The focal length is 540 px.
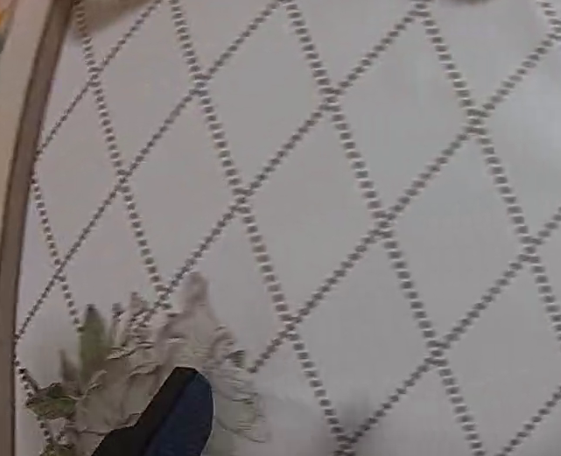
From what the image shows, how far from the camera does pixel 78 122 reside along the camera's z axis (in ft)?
0.894

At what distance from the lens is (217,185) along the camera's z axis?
0.252 meters

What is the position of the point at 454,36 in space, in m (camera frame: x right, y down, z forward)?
(0.078, -0.090, 0.230)

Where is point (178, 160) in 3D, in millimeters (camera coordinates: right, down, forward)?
(-50, -32, 258)

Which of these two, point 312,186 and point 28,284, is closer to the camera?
point 312,186

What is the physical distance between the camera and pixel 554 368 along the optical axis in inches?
8.35

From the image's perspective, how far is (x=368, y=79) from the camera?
0.781ft

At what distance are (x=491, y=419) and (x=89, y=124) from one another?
0.246 metres

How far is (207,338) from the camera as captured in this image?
25.0 cm

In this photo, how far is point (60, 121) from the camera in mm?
275

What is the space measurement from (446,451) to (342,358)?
0.212ft

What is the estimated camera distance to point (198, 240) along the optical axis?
253mm

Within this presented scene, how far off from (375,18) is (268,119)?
7.0cm

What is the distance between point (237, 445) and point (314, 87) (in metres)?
0.173

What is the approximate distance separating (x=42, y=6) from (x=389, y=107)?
0.219m

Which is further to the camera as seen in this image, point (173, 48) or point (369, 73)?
point (173, 48)

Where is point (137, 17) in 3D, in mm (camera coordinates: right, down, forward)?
(-80, -111, 268)

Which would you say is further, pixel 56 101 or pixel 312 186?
pixel 56 101

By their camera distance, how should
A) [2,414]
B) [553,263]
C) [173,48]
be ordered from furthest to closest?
[2,414]
[173,48]
[553,263]

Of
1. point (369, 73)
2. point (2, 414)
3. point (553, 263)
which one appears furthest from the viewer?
point (2, 414)

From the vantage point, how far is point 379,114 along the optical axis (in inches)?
9.29

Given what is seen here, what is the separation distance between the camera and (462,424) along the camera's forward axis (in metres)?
0.221

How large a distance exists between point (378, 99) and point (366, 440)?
0.156 m
